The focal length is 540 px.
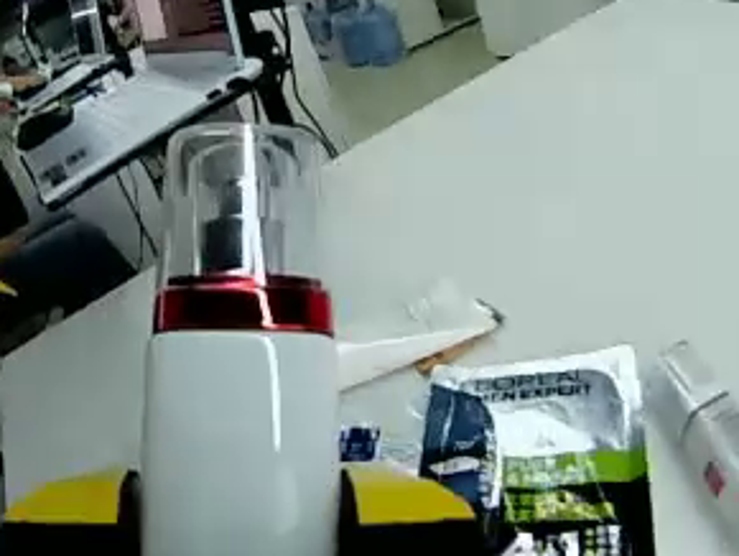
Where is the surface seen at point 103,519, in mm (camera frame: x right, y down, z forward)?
(-44, 44, 78)

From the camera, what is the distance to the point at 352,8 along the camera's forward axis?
3287mm

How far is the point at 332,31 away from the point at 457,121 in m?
3.204

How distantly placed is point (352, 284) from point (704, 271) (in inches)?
10.06

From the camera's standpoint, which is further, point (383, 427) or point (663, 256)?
point (663, 256)

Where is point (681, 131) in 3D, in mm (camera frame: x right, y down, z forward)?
(304, -126, 433)

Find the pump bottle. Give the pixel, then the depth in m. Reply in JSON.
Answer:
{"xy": [235, 468], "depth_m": 0.088}

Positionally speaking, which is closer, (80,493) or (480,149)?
(80,493)

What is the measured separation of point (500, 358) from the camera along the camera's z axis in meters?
0.305

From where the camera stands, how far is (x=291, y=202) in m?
0.110

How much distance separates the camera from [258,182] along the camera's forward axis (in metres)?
0.108

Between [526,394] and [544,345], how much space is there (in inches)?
1.56

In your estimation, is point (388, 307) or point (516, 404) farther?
point (388, 307)

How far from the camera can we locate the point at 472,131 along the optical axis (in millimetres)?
556

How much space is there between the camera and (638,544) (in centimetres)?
19.0

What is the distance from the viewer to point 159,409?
0.093m

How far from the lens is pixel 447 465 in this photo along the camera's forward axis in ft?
0.837

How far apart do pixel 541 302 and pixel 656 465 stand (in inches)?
5.46
